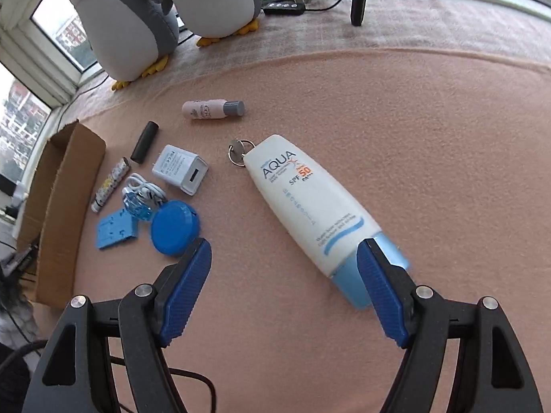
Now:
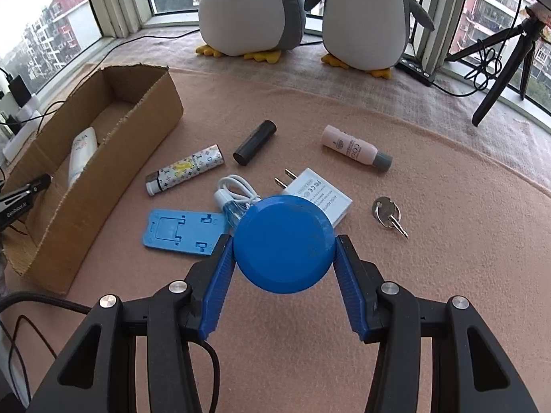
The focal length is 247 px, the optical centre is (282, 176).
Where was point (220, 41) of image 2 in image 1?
[120, 74]
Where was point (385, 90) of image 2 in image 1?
[251, 42]
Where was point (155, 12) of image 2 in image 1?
[82, 69]
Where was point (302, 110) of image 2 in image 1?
[178, 98]
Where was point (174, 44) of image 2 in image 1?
[100, 90]
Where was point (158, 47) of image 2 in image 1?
[91, 98]
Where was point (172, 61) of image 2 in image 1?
[99, 106]
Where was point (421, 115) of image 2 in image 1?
[286, 45]
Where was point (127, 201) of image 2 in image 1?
[86, 223]
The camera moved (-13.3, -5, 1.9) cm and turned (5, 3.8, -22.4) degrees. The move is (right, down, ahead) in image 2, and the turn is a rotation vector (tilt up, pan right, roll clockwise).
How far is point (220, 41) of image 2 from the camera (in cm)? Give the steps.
In image 1: (120, 74)
Lens distortion: too large to triangulate
Depth by eye ≈ 33.3 cm
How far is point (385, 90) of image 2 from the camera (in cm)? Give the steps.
In image 1: (251, 42)
Lens distortion: too large to triangulate
Depth by eye ≈ 29.9 cm
